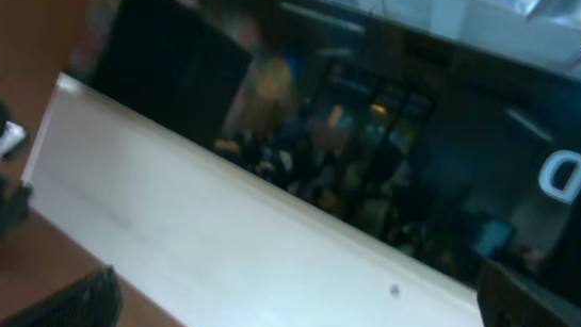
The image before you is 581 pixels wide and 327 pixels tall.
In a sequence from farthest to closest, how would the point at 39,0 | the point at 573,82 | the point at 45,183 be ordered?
the point at 45,183 > the point at 39,0 > the point at 573,82

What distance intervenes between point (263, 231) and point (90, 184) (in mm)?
532

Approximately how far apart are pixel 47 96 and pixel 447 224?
1.11 metres

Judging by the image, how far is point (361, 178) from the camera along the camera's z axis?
0.78m

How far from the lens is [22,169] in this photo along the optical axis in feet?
3.35

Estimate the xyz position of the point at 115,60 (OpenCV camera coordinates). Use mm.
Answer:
(-514, -304, 1001)

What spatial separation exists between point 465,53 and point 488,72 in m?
0.06

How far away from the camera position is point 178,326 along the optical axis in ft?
2.63

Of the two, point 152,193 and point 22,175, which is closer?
point 152,193

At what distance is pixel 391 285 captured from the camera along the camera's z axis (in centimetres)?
66.8

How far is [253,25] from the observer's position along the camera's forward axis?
0.88 meters

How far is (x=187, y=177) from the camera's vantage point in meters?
0.84

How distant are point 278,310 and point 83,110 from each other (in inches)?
30.03

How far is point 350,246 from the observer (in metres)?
0.70

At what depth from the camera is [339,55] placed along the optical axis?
0.81m

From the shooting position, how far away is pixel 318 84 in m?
0.82

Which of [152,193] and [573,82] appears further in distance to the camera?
[152,193]

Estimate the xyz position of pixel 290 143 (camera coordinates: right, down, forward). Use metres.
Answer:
(0.000, -0.048, 0.827)

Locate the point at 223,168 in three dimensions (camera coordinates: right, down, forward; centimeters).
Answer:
(-15.7, 1.2, 81.0)

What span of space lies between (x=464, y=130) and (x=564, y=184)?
0.21m

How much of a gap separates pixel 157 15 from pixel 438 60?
760 mm

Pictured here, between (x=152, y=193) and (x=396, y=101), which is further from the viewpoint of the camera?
(x=152, y=193)

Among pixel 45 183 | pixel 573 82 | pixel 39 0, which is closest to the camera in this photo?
pixel 573 82
